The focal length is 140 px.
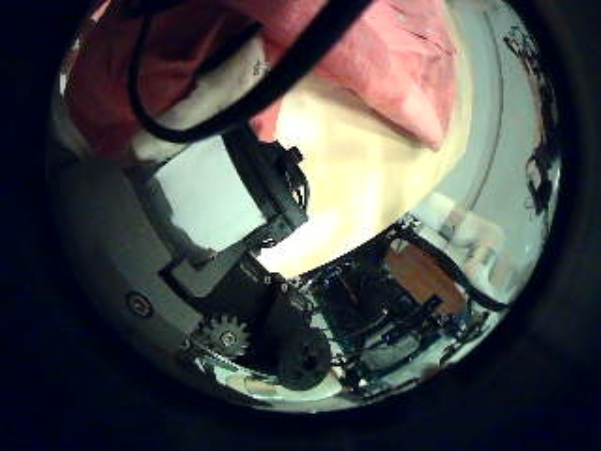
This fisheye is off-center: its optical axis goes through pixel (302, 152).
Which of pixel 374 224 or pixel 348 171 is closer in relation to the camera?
pixel 348 171

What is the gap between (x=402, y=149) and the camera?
6.78 inches

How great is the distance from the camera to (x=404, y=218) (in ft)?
1.10

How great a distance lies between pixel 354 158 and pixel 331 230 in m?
0.10

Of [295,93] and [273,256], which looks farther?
[273,256]

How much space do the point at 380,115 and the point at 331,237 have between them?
0.17 metres

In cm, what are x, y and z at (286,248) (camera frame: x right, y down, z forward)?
(-2.1, 12.3, 15.8)

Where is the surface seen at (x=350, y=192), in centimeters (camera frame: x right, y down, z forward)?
(5.6, 4.8, 16.0)

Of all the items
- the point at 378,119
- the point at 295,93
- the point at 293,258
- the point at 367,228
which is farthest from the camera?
the point at 367,228

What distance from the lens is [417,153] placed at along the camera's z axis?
192 mm

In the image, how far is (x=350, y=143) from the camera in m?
0.14

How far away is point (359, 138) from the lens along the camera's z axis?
13.9 cm

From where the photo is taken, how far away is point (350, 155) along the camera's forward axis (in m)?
0.14

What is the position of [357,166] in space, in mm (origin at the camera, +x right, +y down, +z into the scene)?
(61, 15, 150)

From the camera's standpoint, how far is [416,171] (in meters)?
0.21

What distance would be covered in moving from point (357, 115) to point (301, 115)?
5.7 cm

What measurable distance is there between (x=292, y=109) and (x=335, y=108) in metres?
0.04

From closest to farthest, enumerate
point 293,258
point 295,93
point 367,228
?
point 295,93
point 293,258
point 367,228

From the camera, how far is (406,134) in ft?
0.54

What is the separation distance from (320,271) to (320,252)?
8.32 inches

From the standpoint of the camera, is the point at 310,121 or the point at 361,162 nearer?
the point at 310,121

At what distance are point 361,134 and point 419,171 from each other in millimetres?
183

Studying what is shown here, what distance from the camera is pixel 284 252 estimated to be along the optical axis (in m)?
0.16
